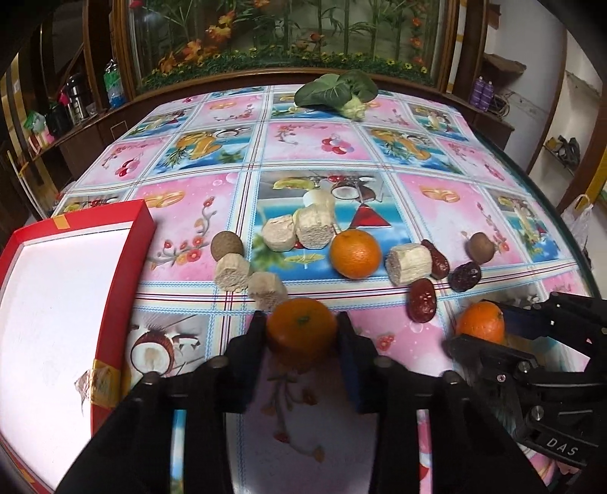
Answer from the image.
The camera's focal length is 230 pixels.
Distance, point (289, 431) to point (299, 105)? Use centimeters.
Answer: Approximately 44.1 cm.
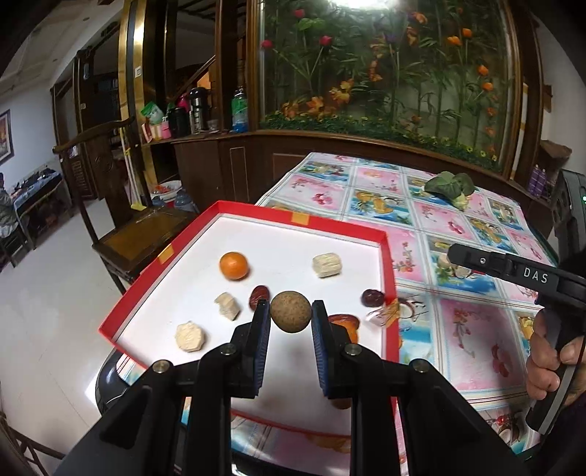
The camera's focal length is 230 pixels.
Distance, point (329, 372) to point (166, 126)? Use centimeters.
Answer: Approximately 183.9 cm.
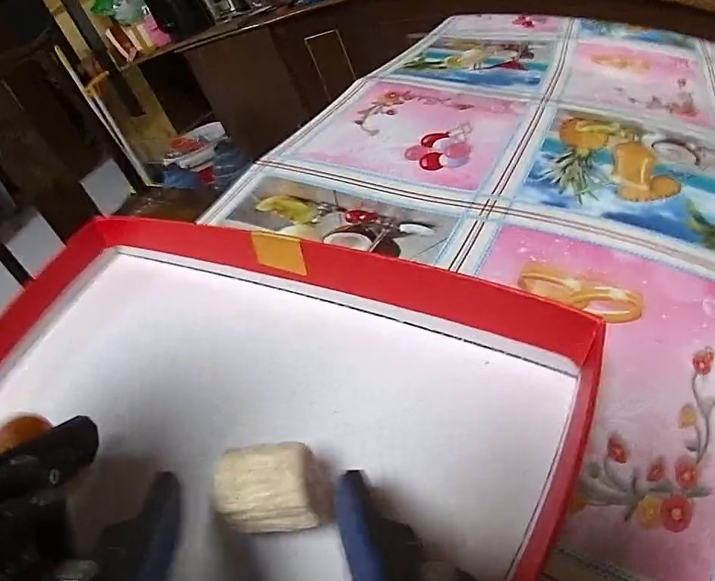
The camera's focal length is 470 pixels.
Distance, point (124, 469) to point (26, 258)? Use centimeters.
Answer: Approximately 304.9 cm.
